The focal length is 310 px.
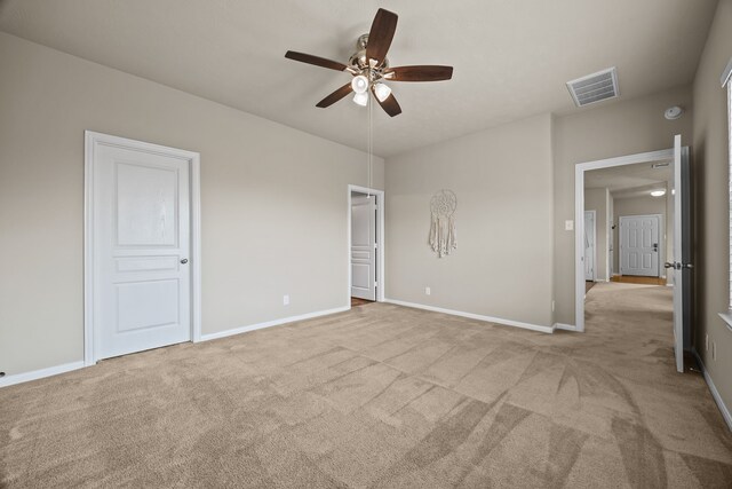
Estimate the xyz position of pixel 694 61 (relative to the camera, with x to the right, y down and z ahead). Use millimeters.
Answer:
(2940, -1636, 2734)

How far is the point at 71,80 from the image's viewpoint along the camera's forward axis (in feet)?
8.84

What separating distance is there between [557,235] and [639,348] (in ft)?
4.84

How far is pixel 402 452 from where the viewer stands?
1623 millimetres

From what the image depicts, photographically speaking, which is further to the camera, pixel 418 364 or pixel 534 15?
pixel 418 364

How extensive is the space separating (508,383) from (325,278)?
9.97 ft

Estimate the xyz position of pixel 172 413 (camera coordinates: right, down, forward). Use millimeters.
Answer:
(-1270, 1109, 2004)

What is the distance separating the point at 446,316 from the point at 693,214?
2.90 meters

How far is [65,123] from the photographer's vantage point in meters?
2.67

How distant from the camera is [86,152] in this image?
2.75m

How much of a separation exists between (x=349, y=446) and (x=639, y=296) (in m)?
7.28

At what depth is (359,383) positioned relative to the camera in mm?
2432

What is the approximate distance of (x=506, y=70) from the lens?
9.44 feet

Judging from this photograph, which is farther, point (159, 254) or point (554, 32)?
point (159, 254)

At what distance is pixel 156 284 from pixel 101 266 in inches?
19.9

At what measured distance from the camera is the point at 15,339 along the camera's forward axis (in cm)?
245

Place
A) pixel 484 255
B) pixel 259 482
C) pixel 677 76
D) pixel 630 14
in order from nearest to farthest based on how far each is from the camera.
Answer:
pixel 259 482 < pixel 630 14 < pixel 677 76 < pixel 484 255

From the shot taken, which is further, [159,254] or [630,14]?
[159,254]

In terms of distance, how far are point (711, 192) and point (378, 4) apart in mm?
2782

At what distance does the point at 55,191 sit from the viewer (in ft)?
8.61

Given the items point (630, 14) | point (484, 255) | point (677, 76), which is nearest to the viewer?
point (630, 14)

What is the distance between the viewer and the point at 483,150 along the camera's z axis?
441 cm

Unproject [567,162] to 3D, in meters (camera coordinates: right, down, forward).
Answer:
(2.59, -1.06, 3.93)
